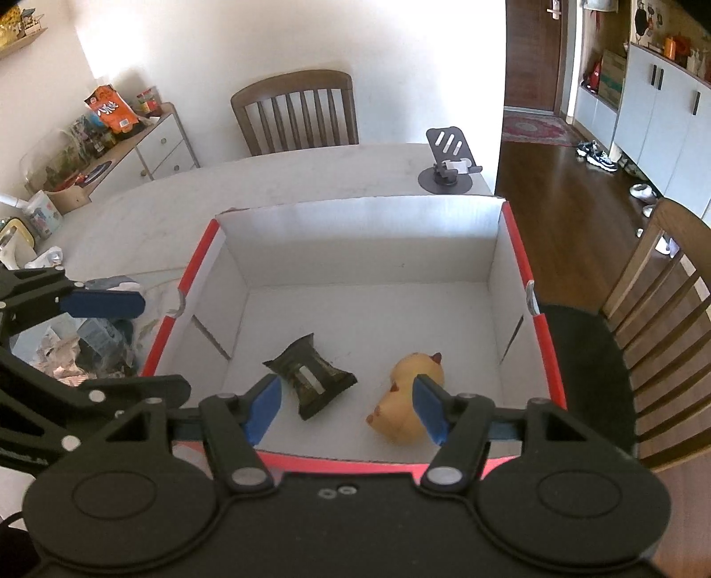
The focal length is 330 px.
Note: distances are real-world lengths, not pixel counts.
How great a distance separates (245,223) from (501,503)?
31.2 centimetres

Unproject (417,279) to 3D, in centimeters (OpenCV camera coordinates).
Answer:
(7.4, -2.5, 34.6)

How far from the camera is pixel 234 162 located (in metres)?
0.606

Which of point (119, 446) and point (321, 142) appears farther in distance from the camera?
point (321, 142)

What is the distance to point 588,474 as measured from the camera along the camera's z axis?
0.153ft

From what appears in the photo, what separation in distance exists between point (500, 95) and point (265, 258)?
1.148 meters

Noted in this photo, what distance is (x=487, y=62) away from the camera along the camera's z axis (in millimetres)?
855

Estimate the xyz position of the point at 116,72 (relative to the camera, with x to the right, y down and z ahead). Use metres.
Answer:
(-0.967, -0.962, 0.861)

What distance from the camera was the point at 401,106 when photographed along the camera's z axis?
3.464 ft

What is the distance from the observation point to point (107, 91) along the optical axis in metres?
0.739

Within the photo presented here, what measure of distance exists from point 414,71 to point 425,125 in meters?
0.226

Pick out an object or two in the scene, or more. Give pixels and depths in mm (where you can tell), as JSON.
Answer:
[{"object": "yellow toy", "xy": [407, 400]}, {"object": "dark snack packet", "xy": [311, 378], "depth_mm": 268}, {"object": "box", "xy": [516, 249], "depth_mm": 227}]

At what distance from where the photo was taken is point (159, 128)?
98.1 centimetres

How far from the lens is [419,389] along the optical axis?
12.0cm

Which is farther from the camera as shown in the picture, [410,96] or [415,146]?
[410,96]

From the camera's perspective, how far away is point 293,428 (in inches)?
10.65

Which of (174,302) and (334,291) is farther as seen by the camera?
(174,302)

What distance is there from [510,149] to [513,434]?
2.327 m
